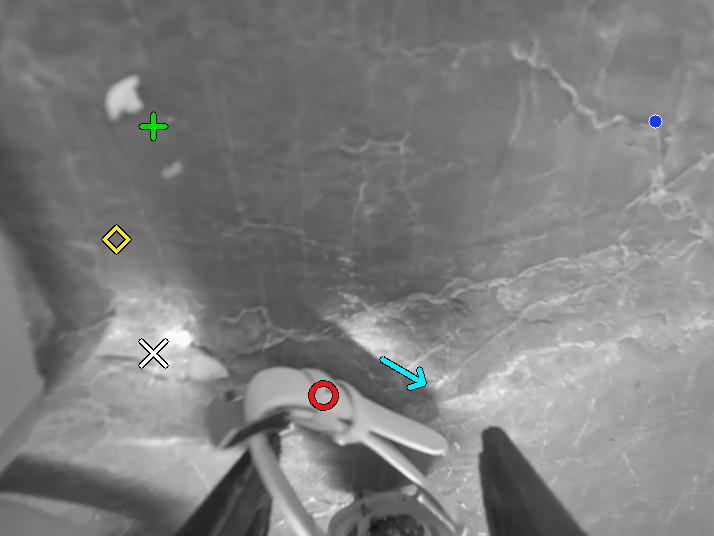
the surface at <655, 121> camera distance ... 80 mm
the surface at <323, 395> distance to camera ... 82 mm
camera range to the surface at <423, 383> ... 101 mm
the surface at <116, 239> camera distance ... 70 mm
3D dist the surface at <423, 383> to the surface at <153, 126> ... 88 mm
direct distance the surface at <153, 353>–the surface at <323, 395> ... 40 mm
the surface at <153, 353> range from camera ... 81 mm
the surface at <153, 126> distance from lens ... 63 mm
